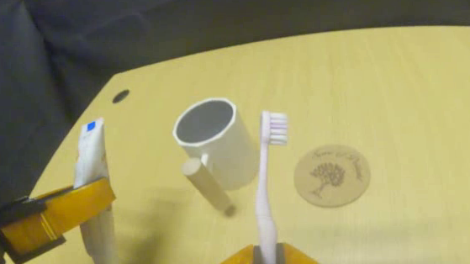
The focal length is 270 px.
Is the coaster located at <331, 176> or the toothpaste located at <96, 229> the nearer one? The toothpaste sits closer.
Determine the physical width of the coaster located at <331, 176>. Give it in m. 0.088 metres wide.
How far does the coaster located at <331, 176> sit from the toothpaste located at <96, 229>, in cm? It comes to 25.6 centimetres.
